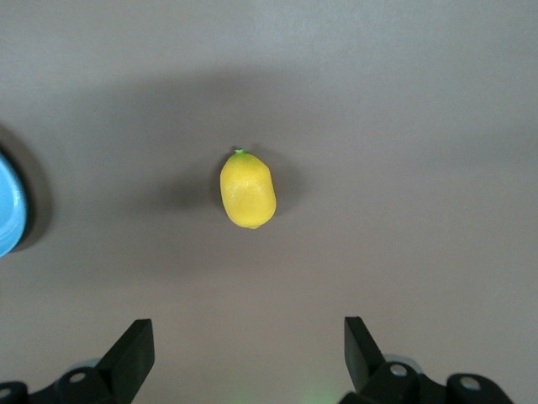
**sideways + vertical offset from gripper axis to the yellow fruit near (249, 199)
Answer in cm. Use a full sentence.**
Aligning the claw with the yellow fruit near (249, 199) in the gripper's frame takes 1.1 cm to the left and 4.2 cm up.

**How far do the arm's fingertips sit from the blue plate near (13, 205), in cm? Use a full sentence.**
The blue plate near (13, 205) sits 39.4 cm from the gripper's fingertips.

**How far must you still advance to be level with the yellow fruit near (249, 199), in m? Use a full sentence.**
The gripper's remaining advance to be level with the yellow fruit near (249, 199) is 0.190 m.

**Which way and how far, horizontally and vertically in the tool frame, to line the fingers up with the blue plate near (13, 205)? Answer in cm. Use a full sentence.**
In the tool frame, pointing the fingers straight at the blue plate near (13, 205) calls for a shift of 30.7 cm to the left and 2.9 cm up.

